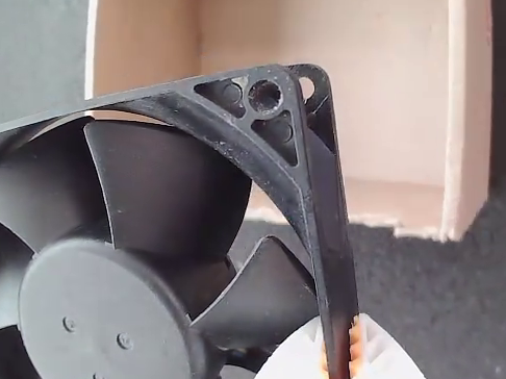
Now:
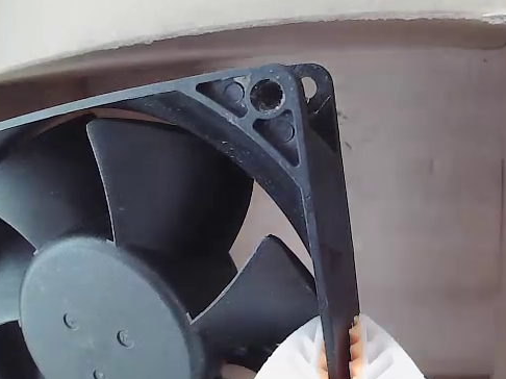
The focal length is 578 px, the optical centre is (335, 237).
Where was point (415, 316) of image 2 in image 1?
[417, 142]
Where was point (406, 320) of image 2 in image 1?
[410, 146]
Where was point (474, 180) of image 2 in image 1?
hidden
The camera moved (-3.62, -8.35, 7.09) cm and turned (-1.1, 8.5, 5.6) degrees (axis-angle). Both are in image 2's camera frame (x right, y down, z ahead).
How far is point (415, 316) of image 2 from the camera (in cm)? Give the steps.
In image 1: (417, 142)
Lens distortion: small
Corrected for the turn = (417, 142) rotated by (1.1, -8.5, -5.6) degrees = (321, 128)
Shift in y = 128 − 316 = -188 px
Pixels from centre = 128 − 237 = -109 px
Depth = (focal length × move down − pixels from centre × move ahead) / shift = (578 × (-8.35) − (-109) × 7.09) / (-188) = (-4826.3 − (-772.81)) / (-188) = -4053.49 / (-188) = 21.6 cm
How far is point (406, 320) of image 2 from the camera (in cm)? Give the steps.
In image 1: (410, 146)
Lens distortion: small
Corrected for the turn = (410, 146) rotated by (1.1, -8.5, -5.6) degrees = (314, 133)
Shift in y = 133 − 320 = -187 px
Pixels from centre = 133 − 237 = -104 px
Depth = (focal length × move down − pixels from centre × move ahead) / shift = (578 × (-8.35) − (-104) × 7.09) / (-187) = (-4826.3 − (-737.36)) / (-187) = -4088.94 / (-187) = 21.9 cm
